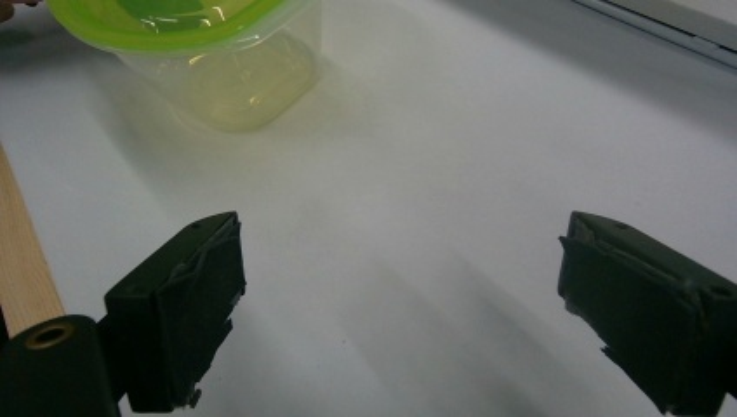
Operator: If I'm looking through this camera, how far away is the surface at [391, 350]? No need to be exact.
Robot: That's 12 cm.
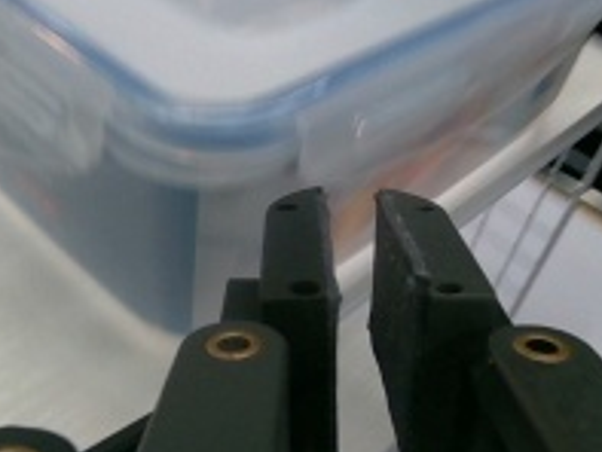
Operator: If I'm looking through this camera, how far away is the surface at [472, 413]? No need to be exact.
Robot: That's 8 cm.
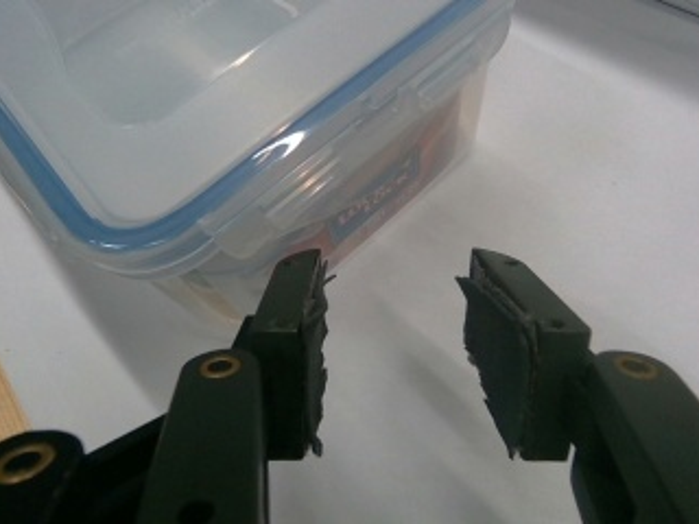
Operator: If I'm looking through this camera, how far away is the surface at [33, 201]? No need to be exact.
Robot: That's 10 cm.
